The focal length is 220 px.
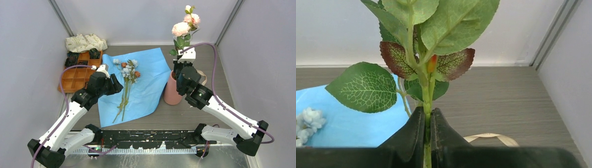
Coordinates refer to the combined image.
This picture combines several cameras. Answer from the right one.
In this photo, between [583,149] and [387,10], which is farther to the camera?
[583,149]

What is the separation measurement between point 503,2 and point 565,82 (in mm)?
295

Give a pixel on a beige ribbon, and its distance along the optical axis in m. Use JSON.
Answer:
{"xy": [507, 140], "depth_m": 0.558}

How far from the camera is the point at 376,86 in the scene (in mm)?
129

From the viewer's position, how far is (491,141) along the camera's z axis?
555 millimetres

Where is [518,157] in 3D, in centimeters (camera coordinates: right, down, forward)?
(1.2, 1.1, 3.4)

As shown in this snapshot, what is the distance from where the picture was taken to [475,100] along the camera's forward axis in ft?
2.107

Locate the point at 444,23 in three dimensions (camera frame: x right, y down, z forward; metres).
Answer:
(0.000, -0.030, 0.106)

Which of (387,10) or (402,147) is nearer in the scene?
(402,147)

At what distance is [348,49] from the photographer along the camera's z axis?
2.153ft

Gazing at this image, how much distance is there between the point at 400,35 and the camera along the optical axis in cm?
11.2

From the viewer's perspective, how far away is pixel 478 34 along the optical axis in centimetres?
10.8

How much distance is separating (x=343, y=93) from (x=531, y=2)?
2.047 feet

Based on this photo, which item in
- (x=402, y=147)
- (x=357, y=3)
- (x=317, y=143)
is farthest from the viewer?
(x=357, y=3)

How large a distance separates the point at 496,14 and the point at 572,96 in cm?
31.6

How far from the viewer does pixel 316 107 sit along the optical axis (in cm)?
56.0

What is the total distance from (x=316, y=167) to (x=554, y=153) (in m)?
0.037

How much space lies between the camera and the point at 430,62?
121 millimetres
